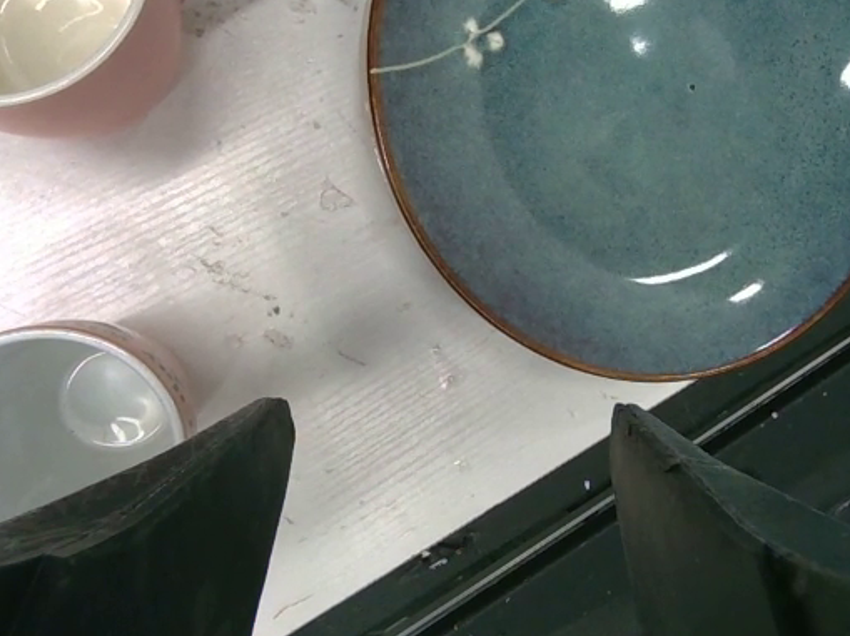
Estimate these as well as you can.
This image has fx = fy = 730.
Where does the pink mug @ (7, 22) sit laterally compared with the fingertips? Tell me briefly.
16.0 cm to the left, roughly.
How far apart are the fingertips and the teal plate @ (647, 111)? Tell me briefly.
My estimate: 17.5 cm.
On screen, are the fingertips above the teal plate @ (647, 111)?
No.
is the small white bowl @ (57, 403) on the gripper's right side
No.
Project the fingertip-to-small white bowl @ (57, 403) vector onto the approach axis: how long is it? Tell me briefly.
Looks like 6.4 cm.
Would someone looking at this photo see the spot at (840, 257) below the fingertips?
No.
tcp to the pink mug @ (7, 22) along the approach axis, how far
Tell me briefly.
15.9 cm from the fingertips.
